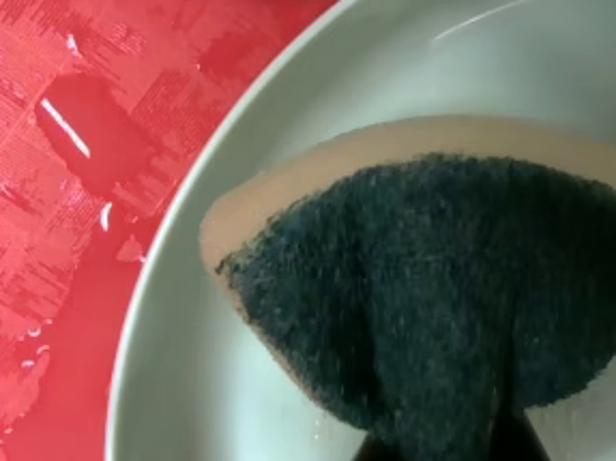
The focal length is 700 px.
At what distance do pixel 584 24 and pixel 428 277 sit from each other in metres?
0.066

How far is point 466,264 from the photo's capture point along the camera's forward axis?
75mm

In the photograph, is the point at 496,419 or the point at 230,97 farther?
the point at 230,97

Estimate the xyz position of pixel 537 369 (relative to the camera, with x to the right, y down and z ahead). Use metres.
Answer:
(0.027, 0.016, 0.079)

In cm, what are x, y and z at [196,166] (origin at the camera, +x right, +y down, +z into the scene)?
(-1.8, -1.1, 12.1)

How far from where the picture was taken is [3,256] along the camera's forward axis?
0.128 m

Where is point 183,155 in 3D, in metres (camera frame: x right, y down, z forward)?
(-0.020, -0.013, 0.125)

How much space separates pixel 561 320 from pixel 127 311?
0.079m

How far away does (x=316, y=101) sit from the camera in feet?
0.385

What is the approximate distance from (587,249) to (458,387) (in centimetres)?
2.2

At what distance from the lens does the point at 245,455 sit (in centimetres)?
13.1

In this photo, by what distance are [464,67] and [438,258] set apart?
53mm

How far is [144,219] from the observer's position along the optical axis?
12.7 cm

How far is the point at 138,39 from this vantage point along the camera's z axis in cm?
12.1

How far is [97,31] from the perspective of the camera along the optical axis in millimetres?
121

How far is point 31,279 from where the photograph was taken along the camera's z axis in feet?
0.424

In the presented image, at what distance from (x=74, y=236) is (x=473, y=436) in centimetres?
7.9

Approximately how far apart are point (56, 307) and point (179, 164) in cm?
3.2

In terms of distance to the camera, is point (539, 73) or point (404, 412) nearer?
point (404, 412)

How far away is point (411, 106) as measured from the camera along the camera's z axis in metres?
0.117

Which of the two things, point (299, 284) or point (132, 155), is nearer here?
point (299, 284)
